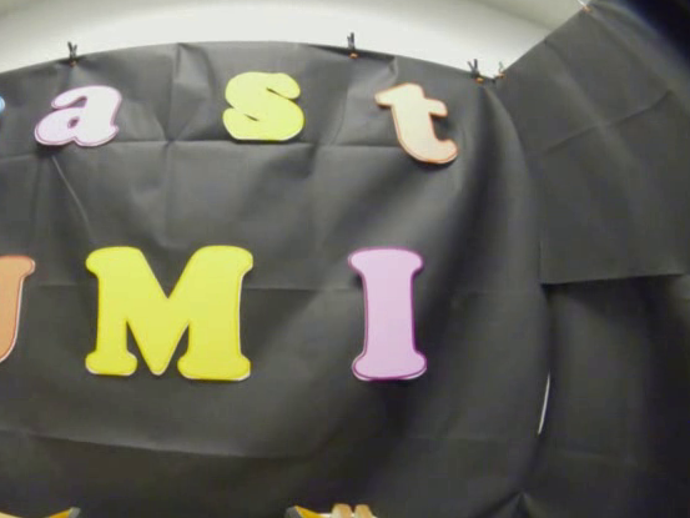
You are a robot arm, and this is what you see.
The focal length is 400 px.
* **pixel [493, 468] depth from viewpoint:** 29.6 in
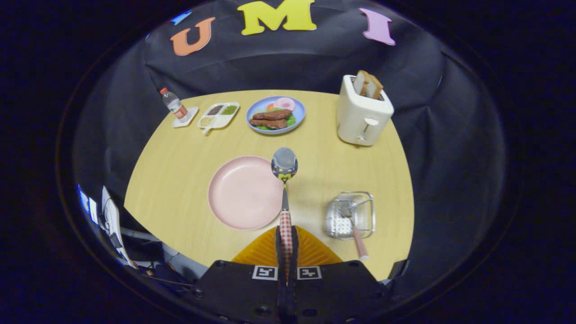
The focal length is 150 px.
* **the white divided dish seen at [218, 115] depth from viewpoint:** 18.7 in
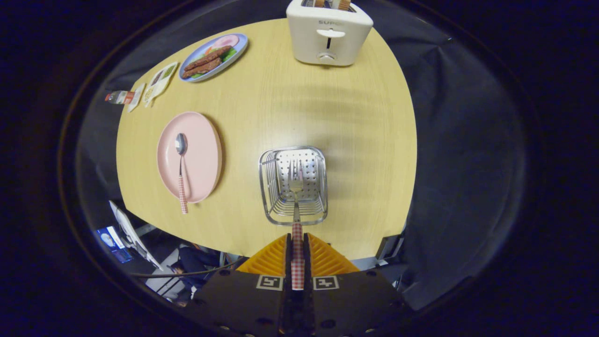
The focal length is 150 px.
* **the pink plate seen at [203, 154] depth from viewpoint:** 10.1 in
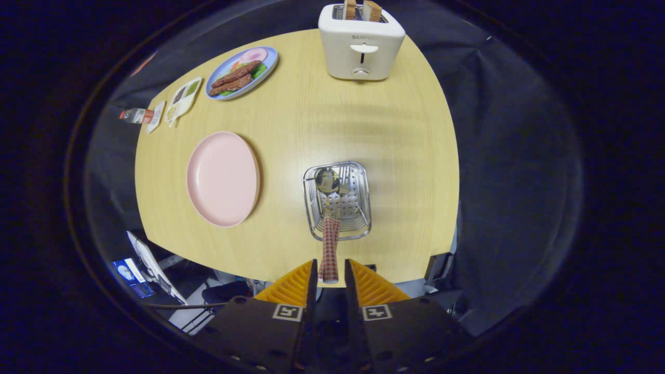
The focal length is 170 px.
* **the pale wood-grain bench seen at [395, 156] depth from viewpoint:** 10.9 in
